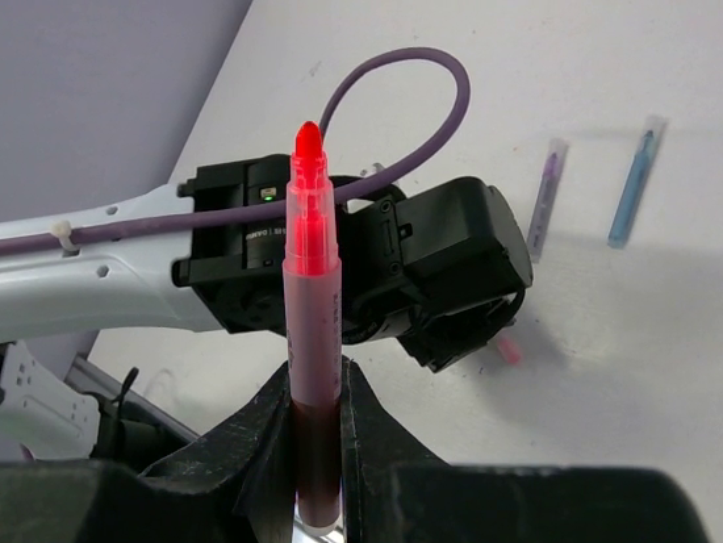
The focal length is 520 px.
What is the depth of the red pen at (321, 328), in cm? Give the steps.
Actual size ≈ 1.0 cm
Edge pixels: (287, 330), (340, 327)
Size in pixels = √((340 - 287)² + (330 - 327)²) = 53 px
Depth = focal length × actual size / size in pixels = 520 × 1.0 / 53 = 9.8 cm
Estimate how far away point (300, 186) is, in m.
0.085
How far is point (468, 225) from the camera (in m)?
0.235
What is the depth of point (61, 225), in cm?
23.9
